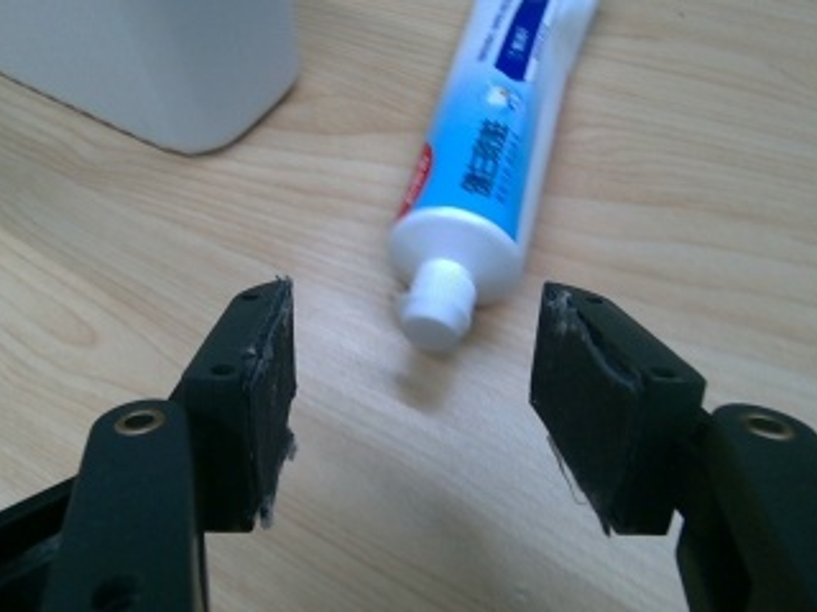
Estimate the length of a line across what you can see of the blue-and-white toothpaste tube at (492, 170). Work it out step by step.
True size ≈ 3.6 cm
Opposite edges: (424, 151), (542, 184)
Size in the image = √((542 - 424)² + (184 - 151)²) = 123 px
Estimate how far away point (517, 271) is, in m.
0.15
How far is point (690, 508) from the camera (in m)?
0.07
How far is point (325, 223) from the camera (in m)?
0.19
